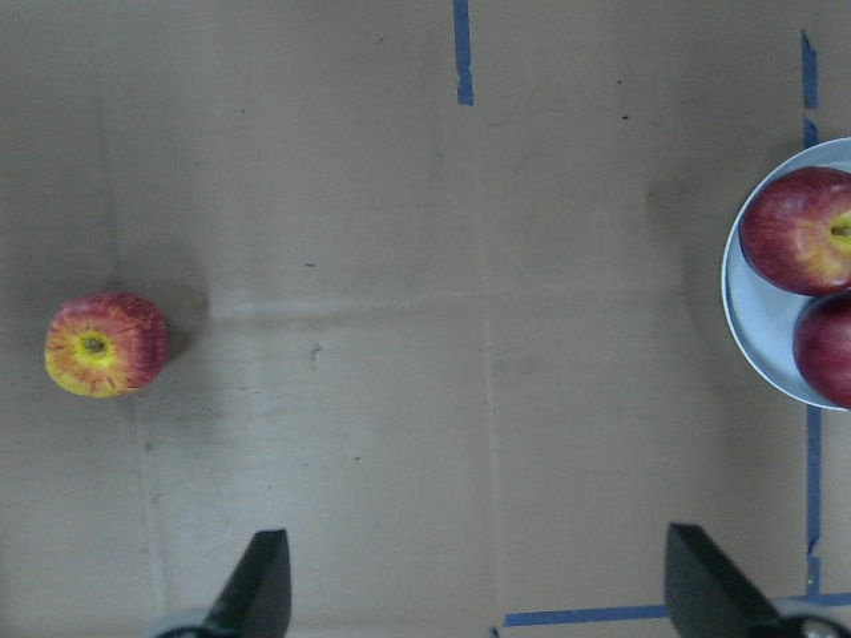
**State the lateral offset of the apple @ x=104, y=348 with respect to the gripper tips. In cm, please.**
My estimate is 21.1 cm to the left.

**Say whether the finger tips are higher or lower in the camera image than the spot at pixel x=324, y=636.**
The finger tips are higher in the camera image.

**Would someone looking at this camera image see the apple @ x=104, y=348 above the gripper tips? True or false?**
True.

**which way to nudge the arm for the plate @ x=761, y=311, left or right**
It's right for the plate @ x=761, y=311.

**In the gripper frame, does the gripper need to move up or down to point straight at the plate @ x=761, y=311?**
It's up in the gripper's frame.

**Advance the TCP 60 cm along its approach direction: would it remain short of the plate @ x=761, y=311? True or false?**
false

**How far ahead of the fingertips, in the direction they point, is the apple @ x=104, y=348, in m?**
Still 0.216 m.

